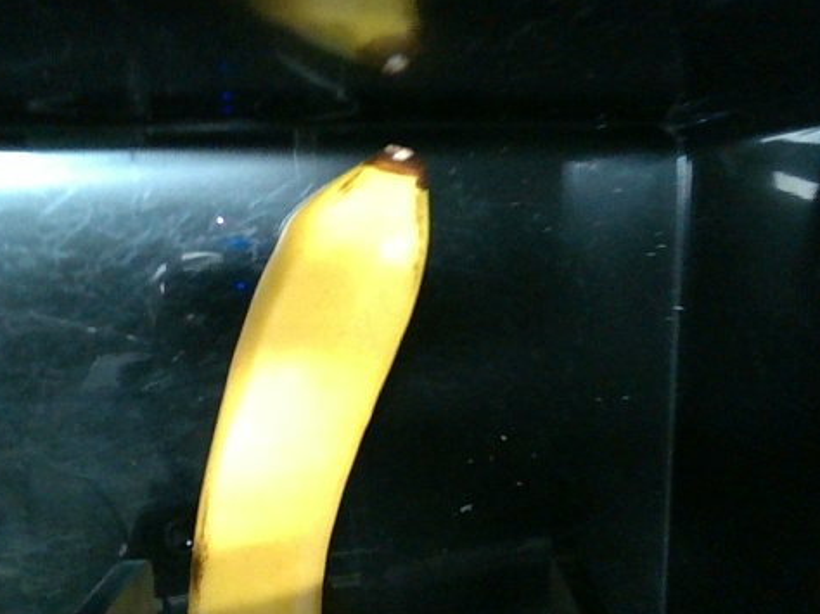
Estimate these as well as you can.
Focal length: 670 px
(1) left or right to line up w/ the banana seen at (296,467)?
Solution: left
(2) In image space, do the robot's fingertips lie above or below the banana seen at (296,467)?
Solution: below
